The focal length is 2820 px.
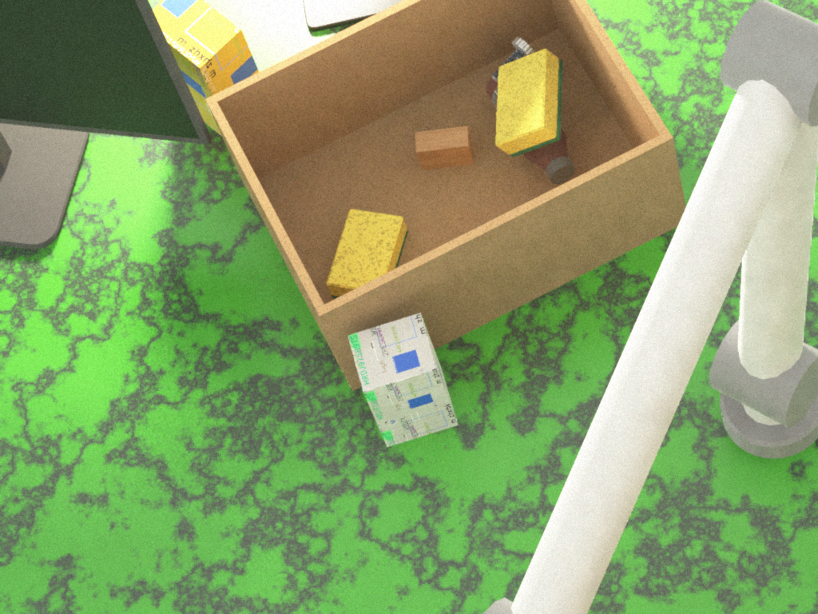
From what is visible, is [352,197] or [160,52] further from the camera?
[352,197]

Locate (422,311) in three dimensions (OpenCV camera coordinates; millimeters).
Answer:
(14, 5, 2901)

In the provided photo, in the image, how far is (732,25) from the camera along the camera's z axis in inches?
121.91

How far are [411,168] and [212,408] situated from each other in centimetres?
34.7

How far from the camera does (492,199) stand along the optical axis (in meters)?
3.044

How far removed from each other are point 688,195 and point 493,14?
291 millimetres

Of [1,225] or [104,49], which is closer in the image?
[104,49]

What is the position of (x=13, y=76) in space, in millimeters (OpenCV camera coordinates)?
(-414, -241, 2945)

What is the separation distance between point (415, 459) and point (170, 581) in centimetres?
28.2

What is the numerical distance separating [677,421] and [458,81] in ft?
1.608

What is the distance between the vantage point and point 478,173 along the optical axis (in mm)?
3062

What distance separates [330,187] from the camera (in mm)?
3088

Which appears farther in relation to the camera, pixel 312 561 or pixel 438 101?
pixel 438 101

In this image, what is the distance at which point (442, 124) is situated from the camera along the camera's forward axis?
122.06 inches

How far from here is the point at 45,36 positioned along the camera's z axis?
285.4 cm

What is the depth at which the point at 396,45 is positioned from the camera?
302.6 cm

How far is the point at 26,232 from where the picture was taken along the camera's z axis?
122.97 inches
